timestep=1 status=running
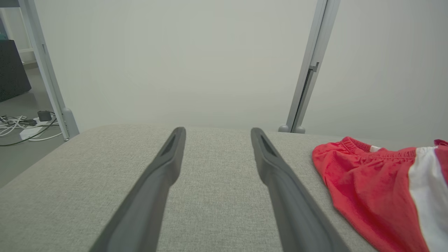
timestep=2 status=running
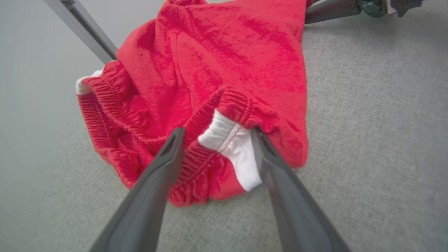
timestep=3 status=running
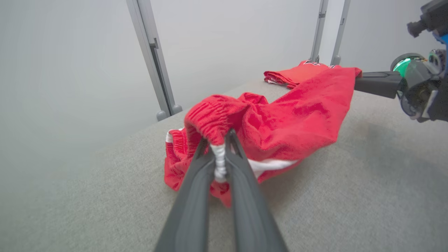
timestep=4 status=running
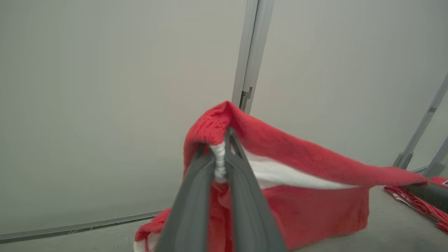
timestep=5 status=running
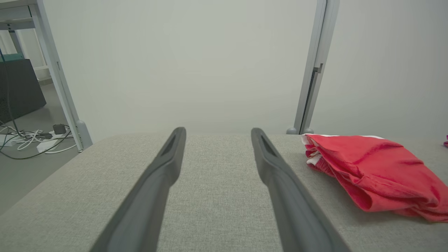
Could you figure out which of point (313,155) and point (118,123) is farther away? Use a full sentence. Given point (313,155) and point (118,123), the farther one from the lens is point (118,123).
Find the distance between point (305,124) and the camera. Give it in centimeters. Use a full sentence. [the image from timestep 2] The range from the camera to point (305,124) is 12.9 cm.
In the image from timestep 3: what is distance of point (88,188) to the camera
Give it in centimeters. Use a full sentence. Point (88,188) sits 25.2 cm from the camera.
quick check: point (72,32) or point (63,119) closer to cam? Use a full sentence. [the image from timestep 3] Point (72,32) and point (63,119) differ in depth, and the closer of them is point (72,32).
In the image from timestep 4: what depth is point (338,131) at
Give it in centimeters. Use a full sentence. The range from the camera to point (338,131) is 58.2 cm.
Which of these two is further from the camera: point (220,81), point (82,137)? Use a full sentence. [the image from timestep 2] In terms of distance to the camera, between point (220,81) and point (82,137) the larger belongs to point (82,137).
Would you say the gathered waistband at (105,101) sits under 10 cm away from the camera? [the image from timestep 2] no
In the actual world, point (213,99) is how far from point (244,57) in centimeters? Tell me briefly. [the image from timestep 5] Straight-line distance, point (213,99) to point (244,57): 20.9 cm.
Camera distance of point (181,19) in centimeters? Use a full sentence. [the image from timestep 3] Measured from the camera, point (181,19) is 59.2 cm away.
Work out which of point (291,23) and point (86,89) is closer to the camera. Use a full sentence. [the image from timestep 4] Of point (86,89) and point (291,23), the one nearer the lens is point (86,89).
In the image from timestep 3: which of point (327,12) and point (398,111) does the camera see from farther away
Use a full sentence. Of point (327,12) and point (398,111), the camera is farther from point (327,12).
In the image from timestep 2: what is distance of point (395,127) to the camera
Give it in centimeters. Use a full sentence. As far as I can tell, point (395,127) is 11.9 cm from the camera.
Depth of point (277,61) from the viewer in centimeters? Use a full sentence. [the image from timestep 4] Looking through the camera, point (277,61) is about 42.0 cm away.
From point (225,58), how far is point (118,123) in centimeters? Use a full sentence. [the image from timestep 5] Going straight from point (225,58) to point (118,123) covers 58.5 cm.
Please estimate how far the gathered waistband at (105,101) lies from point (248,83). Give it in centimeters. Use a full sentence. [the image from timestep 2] As the crow flies, the gathered waistband at (105,101) to point (248,83) is 12.9 cm.
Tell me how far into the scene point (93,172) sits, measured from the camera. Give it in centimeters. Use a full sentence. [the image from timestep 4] The z-distance from the camera to point (93,172) is 37.7 cm.
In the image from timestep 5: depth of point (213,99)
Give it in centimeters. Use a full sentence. From where the picture was taken, point (213,99) is about 71.8 cm away.
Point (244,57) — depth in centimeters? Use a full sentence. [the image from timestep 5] Point (244,57) lies at roughly 63.6 cm from the camera.
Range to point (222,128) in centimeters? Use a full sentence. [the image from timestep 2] Relative to the camera, point (222,128) sits at a depth of 10.5 cm.
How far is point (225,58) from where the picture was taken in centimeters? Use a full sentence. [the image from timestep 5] Looking through the camera, point (225,58) is about 64.3 cm away.
